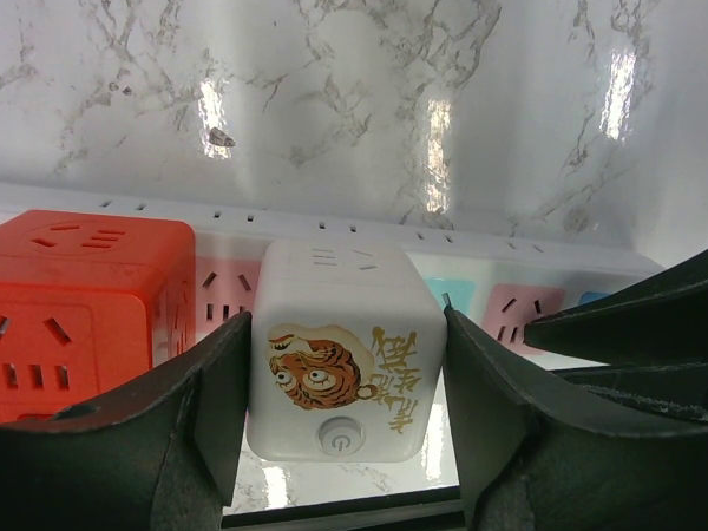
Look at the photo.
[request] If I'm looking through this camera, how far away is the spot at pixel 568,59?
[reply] about 7 inches
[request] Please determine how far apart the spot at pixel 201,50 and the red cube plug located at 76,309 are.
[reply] about 4 inches
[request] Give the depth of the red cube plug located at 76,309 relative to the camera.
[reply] about 5 inches
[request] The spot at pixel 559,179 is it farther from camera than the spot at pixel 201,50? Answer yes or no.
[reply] yes
